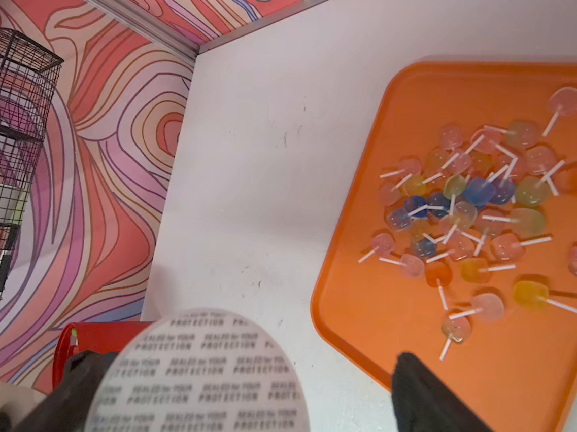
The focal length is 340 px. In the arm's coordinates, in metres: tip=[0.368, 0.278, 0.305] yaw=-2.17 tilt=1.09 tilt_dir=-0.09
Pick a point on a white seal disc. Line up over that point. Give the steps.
White seal disc: at (199, 396)
Going straight down, the gripper lands at: (255, 373)
Error right in the image ≈ -0.001 m
Error up in the image ≈ -0.004 m
Image right, in the arm's axes = (cos(yaw), sin(yaw)) = (cos(-2.17), sin(-2.17)) = (-0.564, -0.826)
Image up, in the arm's axes = (-sin(yaw), cos(yaw)) = (0.826, -0.564)
Move = error right × image right + error up × image up = -0.001 × (-0.564, -0.826) + (-0.004) × (0.826, -0.564) = (-0.003, 0.003) m
Goal = tip + move = (0.368, 0.278) + (-0.003, 0.003) = (0.365, 0.281) m
Length of the move = √((-0.003)² + 0.003²) = 0.004 m
Lined up already (within 0.02 m)? 0.004 < 0.02, so yes
